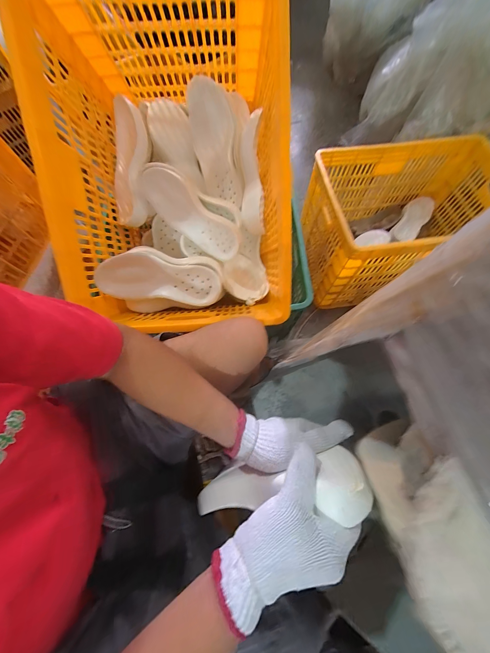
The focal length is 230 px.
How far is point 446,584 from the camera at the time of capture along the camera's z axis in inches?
4.68

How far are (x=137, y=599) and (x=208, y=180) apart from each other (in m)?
0.89

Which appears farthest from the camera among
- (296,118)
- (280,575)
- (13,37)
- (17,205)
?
(296,118)

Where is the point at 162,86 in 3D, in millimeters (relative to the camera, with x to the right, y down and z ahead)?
(-251, -734, 714)

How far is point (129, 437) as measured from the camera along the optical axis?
356 millimetres

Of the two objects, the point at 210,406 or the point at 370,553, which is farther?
the point at 370,553

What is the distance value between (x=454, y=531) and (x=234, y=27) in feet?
3.14

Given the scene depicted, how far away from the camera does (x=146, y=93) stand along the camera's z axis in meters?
0.72

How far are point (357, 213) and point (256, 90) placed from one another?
0.76m

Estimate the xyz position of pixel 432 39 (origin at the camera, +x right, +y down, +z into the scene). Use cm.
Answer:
(83.2, -127.0, 103.6)

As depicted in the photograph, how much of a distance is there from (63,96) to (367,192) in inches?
45.25

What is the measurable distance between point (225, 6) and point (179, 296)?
2.171 feet

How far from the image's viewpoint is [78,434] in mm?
287

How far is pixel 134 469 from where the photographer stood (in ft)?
1.12

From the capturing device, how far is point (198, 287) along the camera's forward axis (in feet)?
2.05

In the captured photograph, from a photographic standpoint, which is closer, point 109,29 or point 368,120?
point 109,29

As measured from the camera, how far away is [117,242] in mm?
683

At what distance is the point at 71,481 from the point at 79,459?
2.8 centimetres

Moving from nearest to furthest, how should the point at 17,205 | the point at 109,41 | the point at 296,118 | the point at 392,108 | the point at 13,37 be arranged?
the point at 13,37
the point at 109,41
the point at 17,205
the point at 392,108
the point at 296,118

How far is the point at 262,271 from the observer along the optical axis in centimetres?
72.1

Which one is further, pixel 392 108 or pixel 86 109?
pixel 392 108

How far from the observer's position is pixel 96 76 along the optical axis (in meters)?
0.58

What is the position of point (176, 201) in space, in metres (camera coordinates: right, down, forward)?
(-0.183, -0.336, 0.631)
